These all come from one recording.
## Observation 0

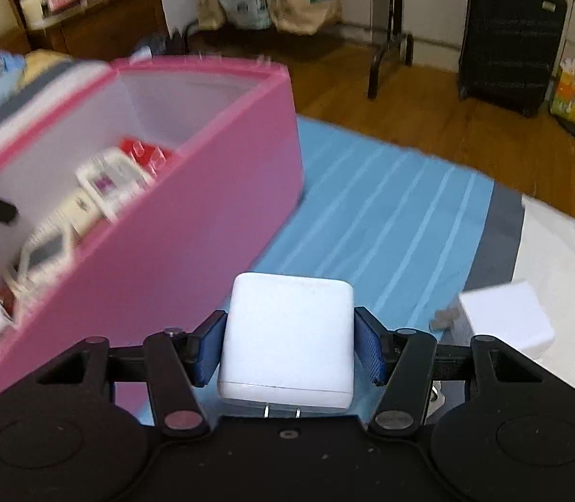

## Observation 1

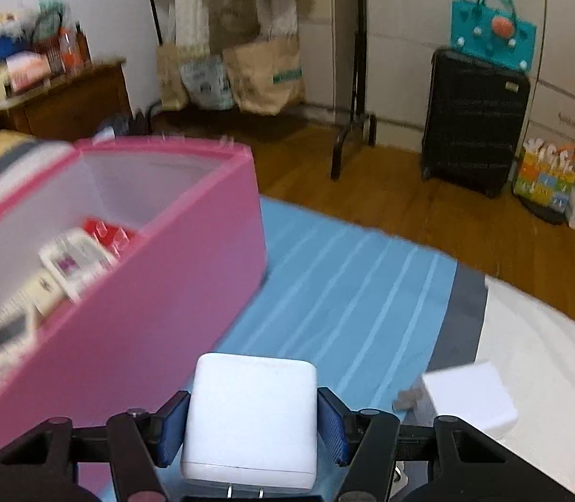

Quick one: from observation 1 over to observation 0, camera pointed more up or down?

down

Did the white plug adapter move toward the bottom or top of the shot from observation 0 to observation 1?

bottom

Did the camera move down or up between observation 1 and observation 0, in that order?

down

